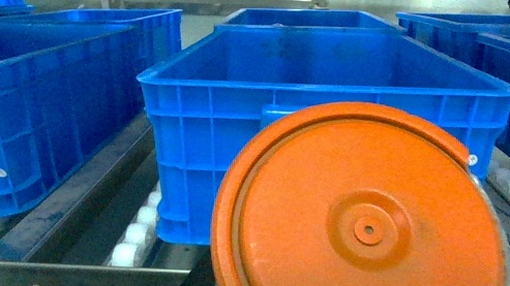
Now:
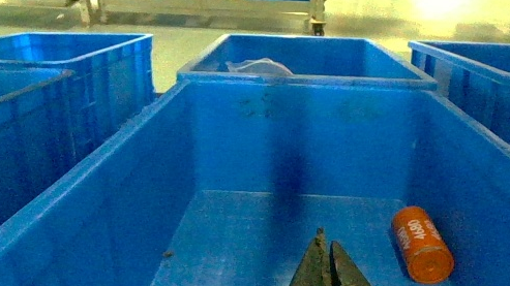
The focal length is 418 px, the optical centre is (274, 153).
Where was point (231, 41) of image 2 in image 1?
[247, 13]
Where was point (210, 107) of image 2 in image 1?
[239, 49]
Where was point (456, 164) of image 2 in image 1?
[413, 75]
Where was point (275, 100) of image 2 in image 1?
[287, 43]
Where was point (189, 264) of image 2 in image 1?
hidden
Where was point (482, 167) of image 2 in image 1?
[425, 69]
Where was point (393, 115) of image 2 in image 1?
[374, 53]
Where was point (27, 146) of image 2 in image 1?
[112, 73]
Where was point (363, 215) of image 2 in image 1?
hidden
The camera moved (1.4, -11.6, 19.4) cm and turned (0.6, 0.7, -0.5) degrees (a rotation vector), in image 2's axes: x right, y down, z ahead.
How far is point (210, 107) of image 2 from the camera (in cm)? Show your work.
In image 1: (239, 49)
Lens distortion: small
Without the rotation = (239, 49) rotated by (-0.6, -0.7, 0.5) degrees = (235, 53)
Parallax in y = 53 - 107 = -54 px
Pixels from centre = 53 - 153 = -100 px
Depth = (focal length * move down - pixels from centre * move ahead) / parallax = (418 * (-11.6) - (-100) * 19.4) / (-54) = (-4848.8 - (-1940)) / (-54) = -2908.8 / (-54) = 53.9 cm
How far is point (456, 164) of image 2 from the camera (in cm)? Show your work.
In image 1: (413, 75)
Lens distortion: small
Without the rotation = (413, 75) rotated by (-0.6, -0.7, 0.5) degrees = (408, 81)
Parallax in y = 81 - 164 = -83 px
Pixels from centre = 81 - 153 = -72 px
Depth = (focal length * move down - pixels from centre * move ahead) / parallax = (418 * (-11.6) - (-72) * 19.4) / (-83) = (-4848.8 - (-1396.8)) / (-83) = -3452 / (-83) = 41.6 cm
